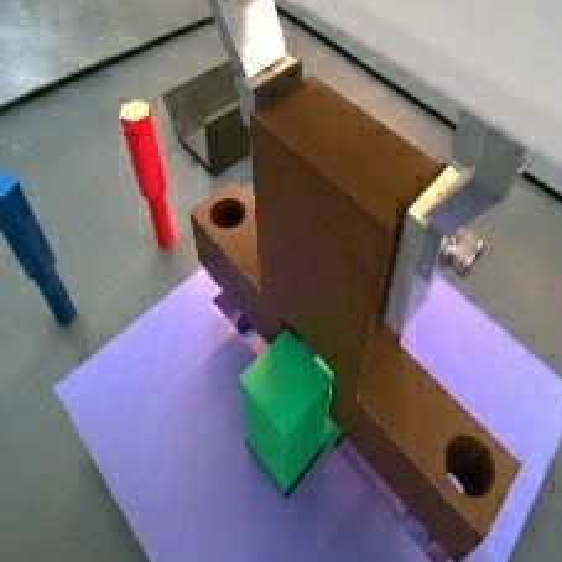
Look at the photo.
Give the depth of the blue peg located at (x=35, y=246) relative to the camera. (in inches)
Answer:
approximately 10.3 inches
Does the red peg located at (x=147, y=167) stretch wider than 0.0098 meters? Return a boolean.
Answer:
true
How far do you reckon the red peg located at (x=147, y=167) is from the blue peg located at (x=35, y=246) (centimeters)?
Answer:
approximately 8.8 centimeters
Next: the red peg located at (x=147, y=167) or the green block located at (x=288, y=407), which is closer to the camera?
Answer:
the green block
